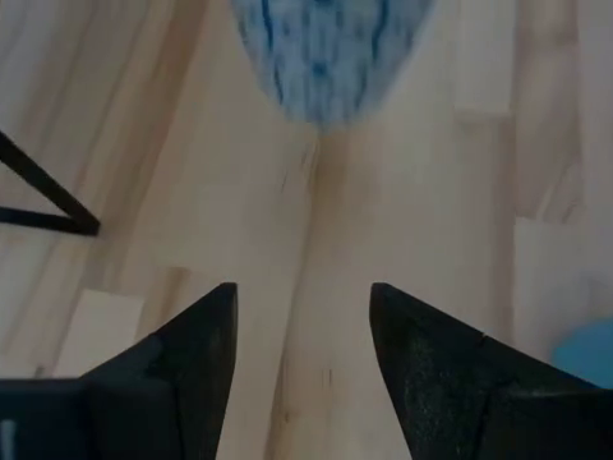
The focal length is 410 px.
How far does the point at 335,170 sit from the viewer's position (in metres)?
0.296

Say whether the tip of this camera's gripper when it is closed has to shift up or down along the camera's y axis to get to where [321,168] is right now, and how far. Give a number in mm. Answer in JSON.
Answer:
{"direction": "up", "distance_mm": 64}

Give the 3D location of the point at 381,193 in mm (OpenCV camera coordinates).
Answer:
(51, -25, 293)

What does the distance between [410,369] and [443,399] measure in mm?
12

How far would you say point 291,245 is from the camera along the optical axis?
277mm

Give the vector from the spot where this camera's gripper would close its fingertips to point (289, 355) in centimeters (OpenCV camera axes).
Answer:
(-1.2, 5.8, 14.5)

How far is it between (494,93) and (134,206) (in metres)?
0.280

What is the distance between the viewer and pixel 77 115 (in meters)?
0.297

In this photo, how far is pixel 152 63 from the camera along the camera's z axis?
12.41 inches

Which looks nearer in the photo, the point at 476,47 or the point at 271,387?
the point at 271,387

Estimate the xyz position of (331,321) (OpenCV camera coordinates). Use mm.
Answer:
(15, 58, 263)

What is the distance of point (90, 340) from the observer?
0.812 ft

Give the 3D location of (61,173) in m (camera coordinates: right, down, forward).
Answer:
(-0.175, -0.041, 0.281)

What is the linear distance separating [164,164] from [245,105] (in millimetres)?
75

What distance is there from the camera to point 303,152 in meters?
0.299

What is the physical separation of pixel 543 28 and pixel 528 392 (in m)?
0.380

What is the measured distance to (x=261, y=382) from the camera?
248mm

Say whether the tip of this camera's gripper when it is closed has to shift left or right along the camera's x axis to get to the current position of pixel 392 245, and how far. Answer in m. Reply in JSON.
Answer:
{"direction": "right", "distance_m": 0.056}

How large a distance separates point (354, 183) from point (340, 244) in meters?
0.046

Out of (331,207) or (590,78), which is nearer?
(331,207)

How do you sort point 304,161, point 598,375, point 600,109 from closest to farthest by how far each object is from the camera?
1. point 598,375
2. point 304,161
3. point 600,109

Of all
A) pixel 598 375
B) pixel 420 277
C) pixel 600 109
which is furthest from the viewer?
pixel 600 109

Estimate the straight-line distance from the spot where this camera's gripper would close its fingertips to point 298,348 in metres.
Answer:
0.156

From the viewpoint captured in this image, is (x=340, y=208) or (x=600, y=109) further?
(x=600, y=109)

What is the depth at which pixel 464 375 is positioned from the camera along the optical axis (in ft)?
0.218

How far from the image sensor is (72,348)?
24.5 centimetres

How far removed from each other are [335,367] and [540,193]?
188 mm
